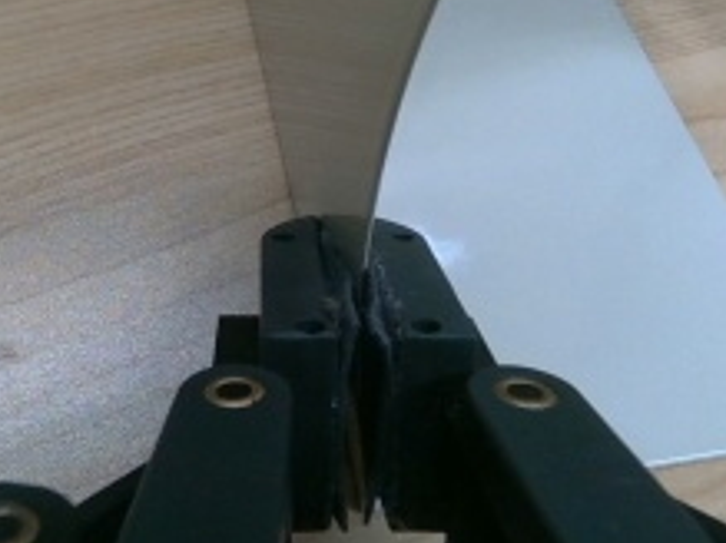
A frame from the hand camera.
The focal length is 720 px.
Question: Can you tell how far point (58,206) is from the camera?
a: 6.1 centimeters b: 3.3 centimeters c: 1.8 centimeters d: 11.3 centimeters
Answer: d

Question: How far away from the viewer does the flat foot plate at (571,253) sit?
a: 59.6 centimeters b: 6.4 centimeters c: 28.3 centimeters d: 13.5 centimeters
Answer: d

Question: Depth reading at point (697,286)?
a: 8.5 centimeters b: 13.8 centimeters
Answer: b

Question: How far is point (429,167) from me, looking through this camera?
a: 25.5 centimeters b: 47.5 centimeters c: 13.7 centimeters d: 88.4 centimeters
Answer: c

